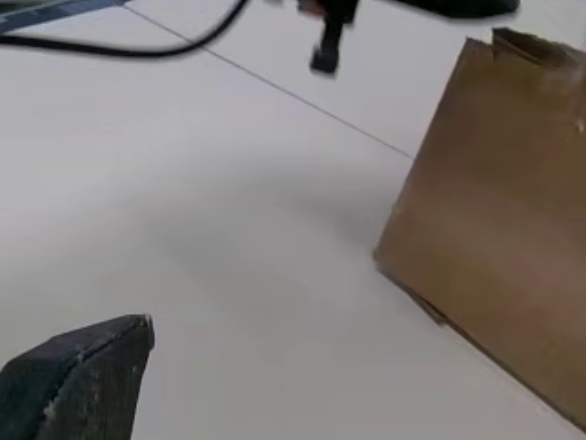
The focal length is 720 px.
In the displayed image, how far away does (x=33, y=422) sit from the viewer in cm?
6.8

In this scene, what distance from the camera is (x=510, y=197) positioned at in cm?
31.4

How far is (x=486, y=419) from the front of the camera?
29.8cm

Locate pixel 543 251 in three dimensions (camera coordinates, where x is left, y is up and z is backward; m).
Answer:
(-0.107, -0.014, -0.300)

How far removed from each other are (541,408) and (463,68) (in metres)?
0.16

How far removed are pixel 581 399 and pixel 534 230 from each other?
7.3 cm

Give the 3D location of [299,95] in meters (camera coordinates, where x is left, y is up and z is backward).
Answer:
(-0.006, 0.095, -0.561)

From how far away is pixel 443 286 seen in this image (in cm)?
33.9

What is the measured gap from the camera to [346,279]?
1.238 ft

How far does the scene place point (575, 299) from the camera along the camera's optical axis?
0.29 metres

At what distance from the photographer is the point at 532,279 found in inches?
11.93

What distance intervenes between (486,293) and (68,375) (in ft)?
0.88

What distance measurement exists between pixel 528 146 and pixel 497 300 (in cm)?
6.9

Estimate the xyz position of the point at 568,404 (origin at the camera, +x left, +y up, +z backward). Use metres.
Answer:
(-0.115, -0.077, -0.289)

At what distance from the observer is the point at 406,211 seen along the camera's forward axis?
0.36 m

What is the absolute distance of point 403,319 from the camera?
352 mm

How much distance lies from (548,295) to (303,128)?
264 millimetres
